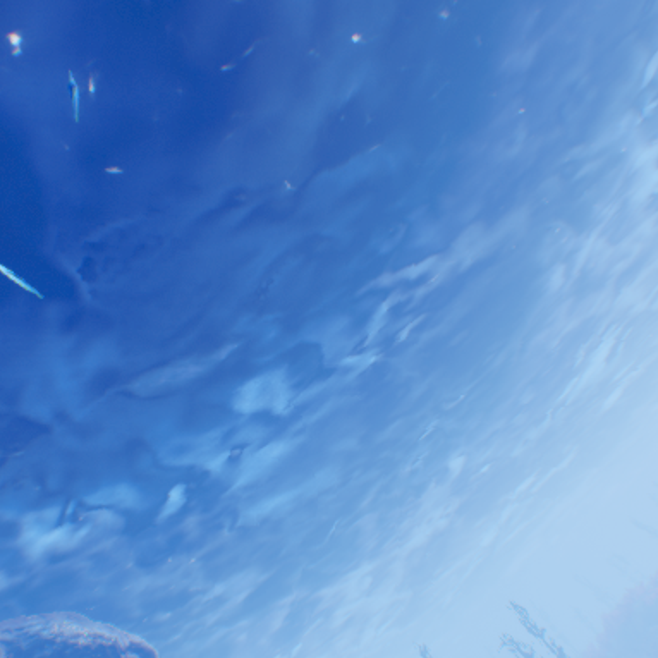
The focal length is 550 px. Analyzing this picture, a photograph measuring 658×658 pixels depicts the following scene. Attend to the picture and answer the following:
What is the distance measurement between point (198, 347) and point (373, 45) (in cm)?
585

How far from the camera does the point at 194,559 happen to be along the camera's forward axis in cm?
1499

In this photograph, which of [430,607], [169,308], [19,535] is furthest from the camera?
[430,607]

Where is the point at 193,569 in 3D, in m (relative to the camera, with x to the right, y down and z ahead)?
(-4.02, 7.14, 15.26)

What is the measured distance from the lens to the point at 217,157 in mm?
8591

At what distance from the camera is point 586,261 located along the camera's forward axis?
19821 mm

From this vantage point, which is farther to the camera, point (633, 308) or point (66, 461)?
point (633, 308)

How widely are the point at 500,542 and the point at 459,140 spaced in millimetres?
40111

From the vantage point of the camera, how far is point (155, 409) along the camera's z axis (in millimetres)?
10669

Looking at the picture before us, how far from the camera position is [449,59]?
10.5 metres

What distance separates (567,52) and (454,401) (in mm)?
11150

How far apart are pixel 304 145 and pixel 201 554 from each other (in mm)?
11483

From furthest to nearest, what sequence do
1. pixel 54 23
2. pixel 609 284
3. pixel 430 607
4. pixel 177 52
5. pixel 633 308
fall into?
pixel 430 607 > pixel 633 308 > pixel 609 284 > pixel 177 52 > pixel 54 23

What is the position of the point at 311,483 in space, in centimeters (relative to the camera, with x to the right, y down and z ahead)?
(-56, 492, 1677)

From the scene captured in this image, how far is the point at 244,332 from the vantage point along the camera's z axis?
11.1m

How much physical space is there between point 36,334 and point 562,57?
11.6 metres

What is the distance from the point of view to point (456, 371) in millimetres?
18521

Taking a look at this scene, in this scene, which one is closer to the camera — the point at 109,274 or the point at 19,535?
the point at 109,274

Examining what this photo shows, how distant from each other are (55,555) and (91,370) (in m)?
5.06

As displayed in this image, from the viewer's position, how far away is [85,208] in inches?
303

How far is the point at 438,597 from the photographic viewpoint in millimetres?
42392

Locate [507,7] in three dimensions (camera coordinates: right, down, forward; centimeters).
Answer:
(311, -555, 1071)

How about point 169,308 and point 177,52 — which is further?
point 169,308
